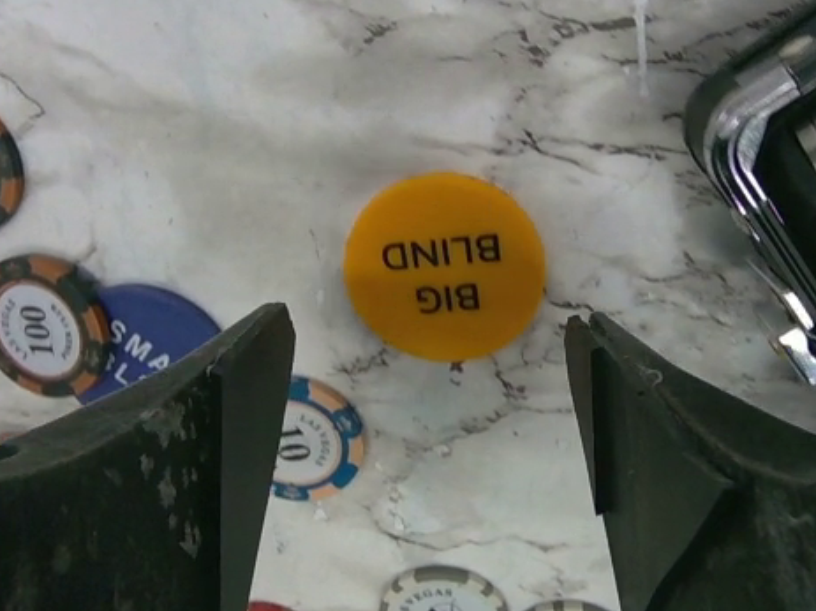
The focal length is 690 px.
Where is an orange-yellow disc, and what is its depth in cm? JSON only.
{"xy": [443, 263], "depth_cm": 16.7}
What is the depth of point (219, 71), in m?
0.156
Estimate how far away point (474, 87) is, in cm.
15.3
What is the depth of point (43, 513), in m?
0.063
